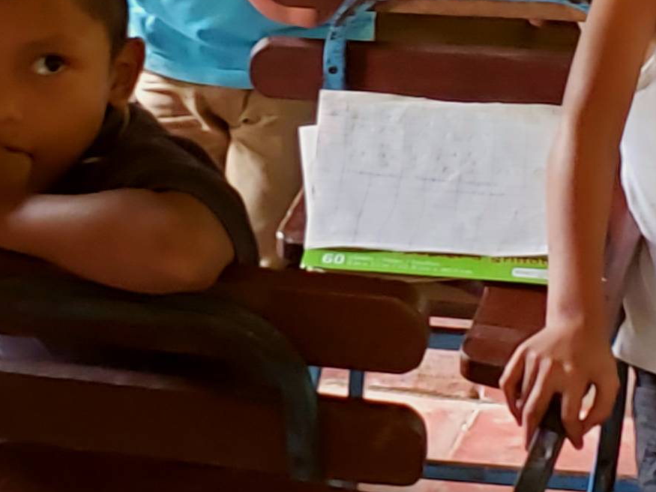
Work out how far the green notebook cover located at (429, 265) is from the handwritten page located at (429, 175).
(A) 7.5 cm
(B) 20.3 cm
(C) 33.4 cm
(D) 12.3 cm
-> (D)
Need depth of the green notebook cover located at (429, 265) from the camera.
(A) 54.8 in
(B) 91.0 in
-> (B)
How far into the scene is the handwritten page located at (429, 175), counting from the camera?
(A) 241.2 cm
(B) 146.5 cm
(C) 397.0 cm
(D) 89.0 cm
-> (A)
